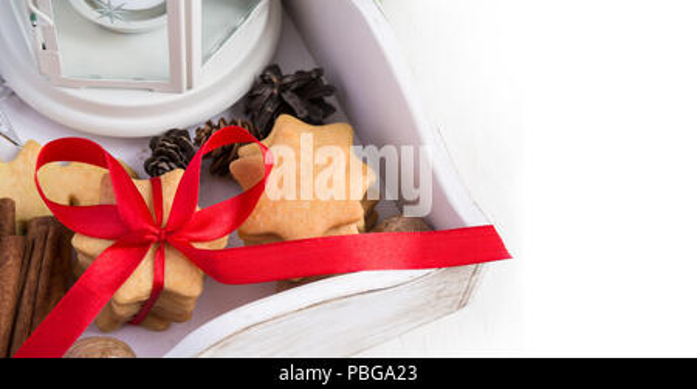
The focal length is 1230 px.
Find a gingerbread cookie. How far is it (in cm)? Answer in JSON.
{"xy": [143, 275], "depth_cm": 59.7}
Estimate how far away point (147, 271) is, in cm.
59.8
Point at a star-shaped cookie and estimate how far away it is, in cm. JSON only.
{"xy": [305, 175], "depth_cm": 62.0}
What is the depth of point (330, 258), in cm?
59.8
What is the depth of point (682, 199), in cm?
73.4
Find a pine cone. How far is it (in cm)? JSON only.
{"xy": [288, 98], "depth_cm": 66.4}
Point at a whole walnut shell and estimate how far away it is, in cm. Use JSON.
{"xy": [99, 349], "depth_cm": 58.5}
